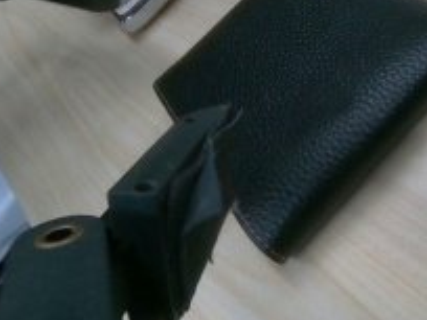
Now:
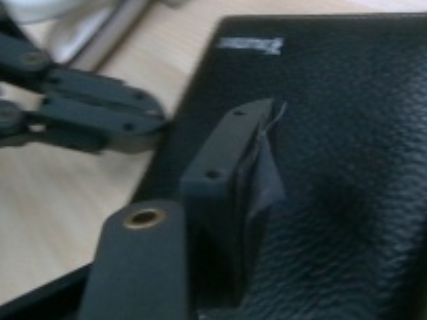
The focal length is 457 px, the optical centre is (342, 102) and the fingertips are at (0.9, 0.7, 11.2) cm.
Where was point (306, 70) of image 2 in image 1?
[335, 11]
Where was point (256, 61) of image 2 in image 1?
out of view
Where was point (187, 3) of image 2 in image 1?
out of view
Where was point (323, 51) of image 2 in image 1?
[352, 1]
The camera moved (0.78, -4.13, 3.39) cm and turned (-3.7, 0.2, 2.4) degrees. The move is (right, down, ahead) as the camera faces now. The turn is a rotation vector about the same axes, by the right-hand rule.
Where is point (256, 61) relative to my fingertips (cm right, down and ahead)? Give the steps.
In image 1: out of view, so can't triangulate
Depth by eye ≈ 15.3 cm
Right of the camera = (x − centre x) × depth / focal length = (256 − 342) × 15.3 / 457 = -2.9 cm
Down from the camera = (y − centre y) × depth / focal length = (61 − 102) × 15.3 / 457 = -1.4 cm
From the fingertips = (right, down, depth) − fingertips = (-2.9, -1.4, 15.3) − (0.9, 0.7, 11.2) = (-3.8, -2.1, 4.1) cm
Would the fingertips close on that exact spot? no
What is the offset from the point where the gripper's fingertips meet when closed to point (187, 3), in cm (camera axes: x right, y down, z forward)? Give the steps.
In image 1: out of view, so can't triangulate
Depth by eye ≈ 21.4 cm
Right of the camera = (x − centre x) × depth / focal length = (187 − 342) × 21.4 / 457 = -7.3 cm
Down from the camera = (y − centre y) × depth / focal length = (3 − 102) × 21.4 / 457 = -4.6 cm
From the fingertips = (right, down, depth) − fingertips = (-7.3, -4.6, 21.4) − (0.9, 0.7, 11.2) = (-8.2, -5.3, 10.2) cm
Would the fingertips close on that exact spot? no
